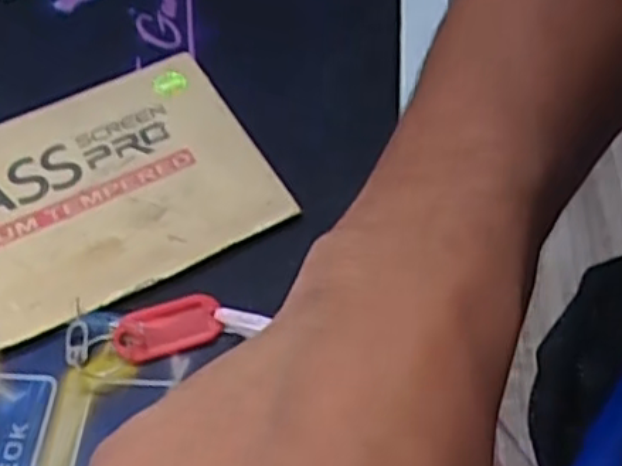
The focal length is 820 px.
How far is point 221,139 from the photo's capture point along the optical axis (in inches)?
16.15

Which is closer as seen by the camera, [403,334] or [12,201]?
[403,334]

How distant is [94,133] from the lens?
41.8 cm

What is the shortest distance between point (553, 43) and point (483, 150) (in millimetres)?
55

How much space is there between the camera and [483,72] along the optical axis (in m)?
0.260

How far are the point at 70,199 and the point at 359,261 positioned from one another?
23.3 cm

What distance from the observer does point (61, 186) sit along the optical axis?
0.403 m

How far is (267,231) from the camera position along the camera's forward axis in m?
0.382

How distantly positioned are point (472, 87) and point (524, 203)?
0.155 ft

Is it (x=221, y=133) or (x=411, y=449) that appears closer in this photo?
(x=411, y=449)

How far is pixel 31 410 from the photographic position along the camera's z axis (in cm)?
34.0

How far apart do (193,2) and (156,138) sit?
12.7cm

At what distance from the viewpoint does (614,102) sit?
295 mm

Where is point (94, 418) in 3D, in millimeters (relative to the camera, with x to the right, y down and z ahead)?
(-88, 76, 338)

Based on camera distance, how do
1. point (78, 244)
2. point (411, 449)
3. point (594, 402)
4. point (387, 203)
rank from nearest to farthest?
point (411, 449)
point (387, 203)
point (78, 244)
point (594, 402)

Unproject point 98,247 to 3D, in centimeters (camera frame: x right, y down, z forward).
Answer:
(-9.8, 0.6, 37.7)

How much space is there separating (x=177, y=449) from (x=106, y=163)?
0.264m

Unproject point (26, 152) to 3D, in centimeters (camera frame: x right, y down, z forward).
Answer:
(-14.4, -4.1, 41.3)

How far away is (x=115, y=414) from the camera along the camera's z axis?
1.111 feet

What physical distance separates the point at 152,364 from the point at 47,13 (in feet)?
0.835

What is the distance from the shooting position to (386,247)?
20.9 centimetres

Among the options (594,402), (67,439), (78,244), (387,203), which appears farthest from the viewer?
(594,402)

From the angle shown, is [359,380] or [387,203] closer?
[359,380]
